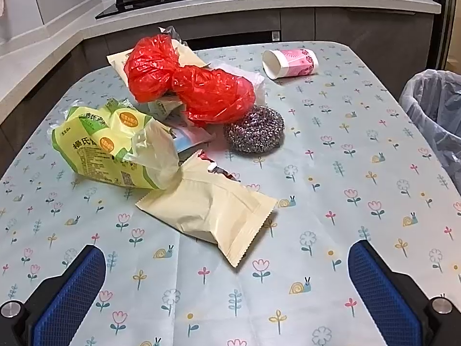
If they were exactly equal in size, which would fill less of the frame: the pink paper cup or the cream pouch?
=> The pink paper cup
Pick the item nearer the photo's left edge: the pink paper cup or the cream pouch?
=> The cream pouch
If this photo were turned upside down, which would then appear higher in it: the pink paper cup or the cream pouch?
=> The cream pouch
If the robot was trying to centre the yellow-green food bag at <107, 146>, did its aim overshoot to the right?
=> Yes
Which of the cream pouch or the pink paper cup would come nearer the other if slid leftward in the camera's view?
=> The pink paper cup
